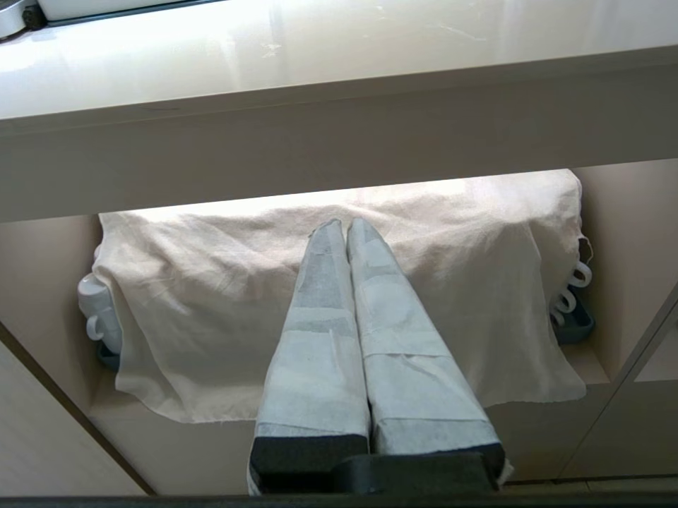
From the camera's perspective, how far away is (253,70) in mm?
379

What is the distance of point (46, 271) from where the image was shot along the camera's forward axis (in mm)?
614

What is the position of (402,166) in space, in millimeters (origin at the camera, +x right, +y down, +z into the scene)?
(55, -76, 408)

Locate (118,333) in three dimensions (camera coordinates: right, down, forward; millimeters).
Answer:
(-338, 122, 680)

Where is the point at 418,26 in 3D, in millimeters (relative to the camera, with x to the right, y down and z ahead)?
(72, -207, 426)

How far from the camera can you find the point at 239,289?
0.67 meters

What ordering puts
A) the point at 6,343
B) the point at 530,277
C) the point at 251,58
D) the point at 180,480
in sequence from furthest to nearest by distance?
the point at 180,480
the point at 530,277
the point at 6,343
the point at 251,58

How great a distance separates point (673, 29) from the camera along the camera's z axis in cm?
37.3

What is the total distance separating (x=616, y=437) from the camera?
82.1 cm

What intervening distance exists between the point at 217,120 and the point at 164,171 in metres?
0.07

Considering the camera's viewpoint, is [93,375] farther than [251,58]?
Yes

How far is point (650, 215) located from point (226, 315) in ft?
1.88

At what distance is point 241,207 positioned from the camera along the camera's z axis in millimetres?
696

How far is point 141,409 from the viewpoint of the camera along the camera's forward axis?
707 mm

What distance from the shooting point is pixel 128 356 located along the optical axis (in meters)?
0.70

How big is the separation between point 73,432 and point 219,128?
1.951 feet

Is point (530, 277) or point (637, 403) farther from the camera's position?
point (637, 403)

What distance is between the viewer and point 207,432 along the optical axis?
73.9 cm

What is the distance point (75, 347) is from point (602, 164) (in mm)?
716

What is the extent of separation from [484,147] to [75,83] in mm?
361

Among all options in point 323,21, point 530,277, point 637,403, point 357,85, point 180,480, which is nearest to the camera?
point 357,85

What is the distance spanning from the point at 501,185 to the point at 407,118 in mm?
365

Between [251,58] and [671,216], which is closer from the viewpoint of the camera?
[251,58]
